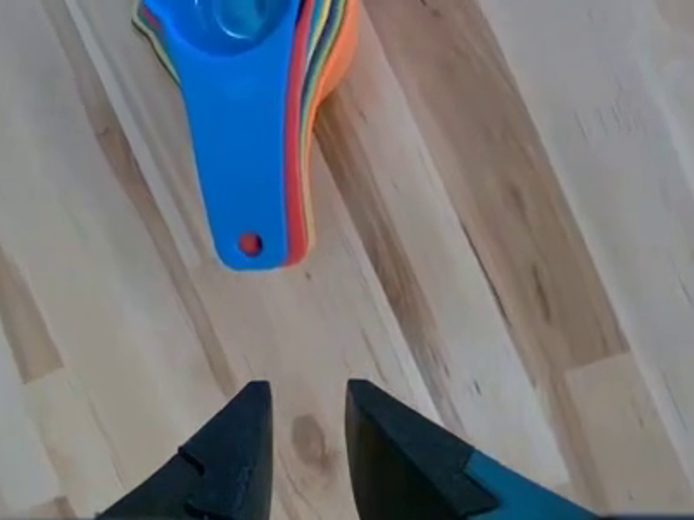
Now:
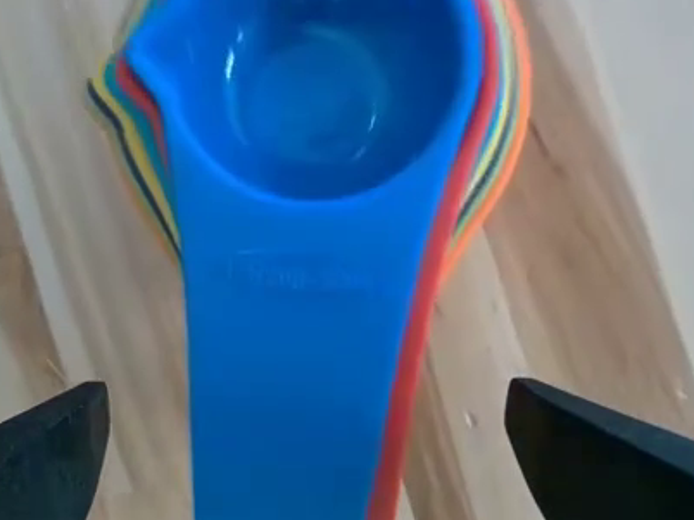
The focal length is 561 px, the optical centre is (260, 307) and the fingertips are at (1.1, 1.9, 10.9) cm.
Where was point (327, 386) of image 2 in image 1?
[254, 143]
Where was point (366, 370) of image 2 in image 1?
[270, 131]
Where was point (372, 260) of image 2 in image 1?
[263, 78]
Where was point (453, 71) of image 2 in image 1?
out of view
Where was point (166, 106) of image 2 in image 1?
[165, 23]
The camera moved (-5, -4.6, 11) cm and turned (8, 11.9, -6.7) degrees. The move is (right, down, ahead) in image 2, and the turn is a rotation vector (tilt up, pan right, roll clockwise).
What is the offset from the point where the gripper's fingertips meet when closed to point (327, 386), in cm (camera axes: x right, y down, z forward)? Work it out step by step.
Match in image 1: (254, 143)
Lens distortion: small
With the camera's turn undone = (254, 143) rotated by (-8, -11.9, 6.7) degrees = (152, 216)
Parallax in x = 152 - 327 = -175 px
Pixels from centre = 152 - 260 = -108 px
Depth = (focal length * move right - pixels from centre * move ahead) / parallax = (561 * (-5) - (-108) * 11) / (-175) = (-2805 - (-1188)) / (-175) = -1617 / (-175) = 9.2 cm
Right of the camera = (x - centre x) * depth / focal length = (327 - 260) * 9.2 / 561 = 1.1 cm
Down from the camera = (y - centre y) * depth / focal length = (386 - 307) * 9.2 / 561 = 1.3 cm
From the fingertips = (right, down, depth) - fingertips = (1.1, 1.3, 9.2) - (1.1, 1.9, 10.9) = (0.0, -0.6, -1.7) cm
Between the fingers? maybe
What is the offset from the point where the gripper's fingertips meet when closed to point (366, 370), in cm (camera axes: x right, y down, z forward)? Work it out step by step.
Match in image 1: (270, 131)
Lens distortion: small
With the camera's turn undone = (270, 131) rotated by (-8, -11.9, 6.7) degrees = (170, 208)
Parallax in x = 170 - 366 = -196 px
Pixels from centre = 170 - 260 = -90 px
Depth = (focal length * move right - pixels from centre * move ahead) / parallax = (561 * (-5) - (-90) * 11) / (-196) = (-2805 - (-990)) / (-196) = -1815 / (-196) = 9.3 cm
Right of the camera = (x - centre x) * depth / focal length = (366 - 260) * 9.3 / 561 = 1.8 cm
Down from the camera = (y - centre y) * depth / focal length = (370 - 307) * 9.3 / 561 = 1.0 cm
From the fingertips = (right, down, depth) - fingertips = (1.8, 1.0, 9.3) - (1.1, 1.9, 10.9) = (0.7, -0.9, -1.6) cm
Between the fingers? maybe
